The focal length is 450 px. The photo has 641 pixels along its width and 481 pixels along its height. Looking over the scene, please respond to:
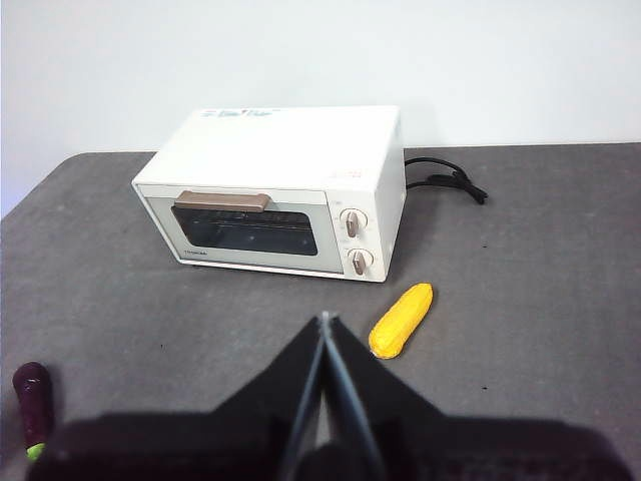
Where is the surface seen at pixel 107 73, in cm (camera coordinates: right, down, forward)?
(-47.9, -35.9, 98.4)

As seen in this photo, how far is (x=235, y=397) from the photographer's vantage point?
84mm

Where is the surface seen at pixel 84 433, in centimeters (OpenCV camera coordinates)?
(-2.9, 2.3, 5.4)

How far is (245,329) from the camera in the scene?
2.235ft

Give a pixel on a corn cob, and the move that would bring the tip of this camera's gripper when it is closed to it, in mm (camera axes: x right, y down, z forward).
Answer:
(402, 319), offset (99, 82, 471)

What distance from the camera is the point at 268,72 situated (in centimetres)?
90.4

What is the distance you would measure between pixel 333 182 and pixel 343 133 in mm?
115

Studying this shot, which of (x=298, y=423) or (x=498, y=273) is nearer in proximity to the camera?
(x=298, y=423)

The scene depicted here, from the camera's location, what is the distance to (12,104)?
1.09 metres

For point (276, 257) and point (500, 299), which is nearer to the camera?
point (500, 299)

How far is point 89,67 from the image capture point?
981 mm

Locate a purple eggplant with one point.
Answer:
(33, 400)

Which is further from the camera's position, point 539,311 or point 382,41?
point 382,41

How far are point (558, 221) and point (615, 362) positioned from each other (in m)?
0.25

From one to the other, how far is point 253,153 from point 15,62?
74.1 centimetres

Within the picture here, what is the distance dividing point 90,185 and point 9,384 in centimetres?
50.3

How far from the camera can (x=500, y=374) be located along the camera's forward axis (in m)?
0.57

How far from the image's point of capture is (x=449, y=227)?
76.4 cm

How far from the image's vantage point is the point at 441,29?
77.8cm
